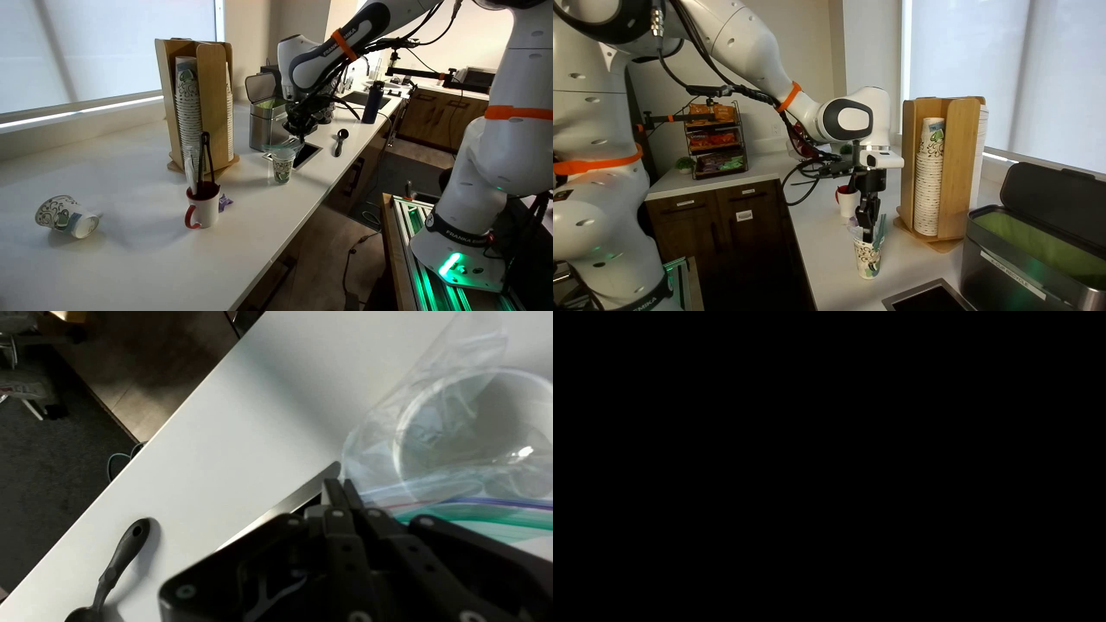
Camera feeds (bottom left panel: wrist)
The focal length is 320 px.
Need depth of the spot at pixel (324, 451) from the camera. That's 12.8 inches.
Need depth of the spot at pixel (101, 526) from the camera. That's 17.5 inches.
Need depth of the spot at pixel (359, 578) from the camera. That's 3.3 inches.
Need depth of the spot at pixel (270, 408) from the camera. That's 12.7 inches.
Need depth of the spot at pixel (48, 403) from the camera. That's 50.1 inches.
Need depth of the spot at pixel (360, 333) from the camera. That's 10.9 inches.
